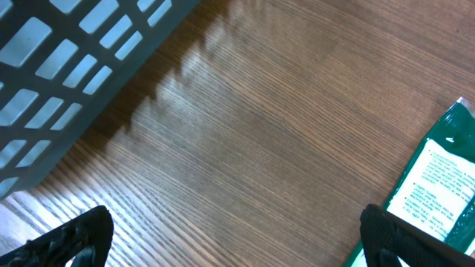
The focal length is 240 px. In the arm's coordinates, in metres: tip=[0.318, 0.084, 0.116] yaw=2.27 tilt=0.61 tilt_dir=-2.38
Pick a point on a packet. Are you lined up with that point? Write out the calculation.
Packet: pixel (431, 199)
Where the gripper would land if it went straight down: (242, 191)
Gap right in the image ≈ 0.161 m
Gap up in the image ≈ -0.005 m
Image right, in the arm's axes = (cos(yaw), sin(yaw)) = (cos(2.27), sin(2.27)) = (-0.644, 0.765)
Image up, in the arm's axes = (-sin(yaw), cos(yaw)) = (-0.765, -0.644)
Move = gap right × image right + gap up × image up = 0.161 × (-0.644, 0.765) + (-0.005) × (-0.765, -0.644) = (-0.100, 0.126) m
New position = tip + move = (0.318, 0.084) + (-0.100, 0.126) = (0.218, 0.210) m
Length of the move = √((-0.100)² + 0.126²) = 0.161 m
Lined up (within 0.02 m)? 0.161 ≥ 0.02, so no
